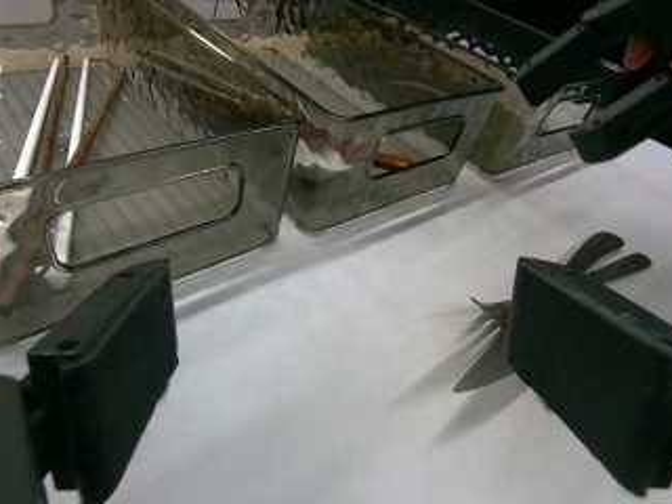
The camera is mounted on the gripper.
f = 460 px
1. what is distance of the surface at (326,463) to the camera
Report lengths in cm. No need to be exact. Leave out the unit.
17
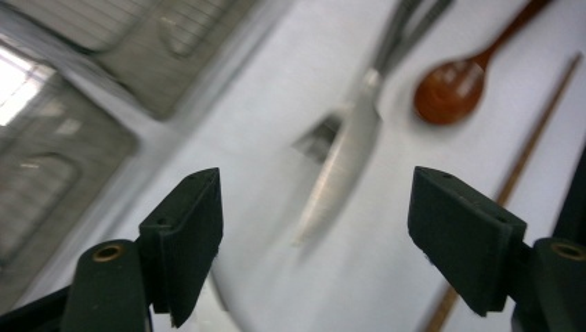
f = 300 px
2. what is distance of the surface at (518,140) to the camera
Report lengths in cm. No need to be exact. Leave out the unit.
21
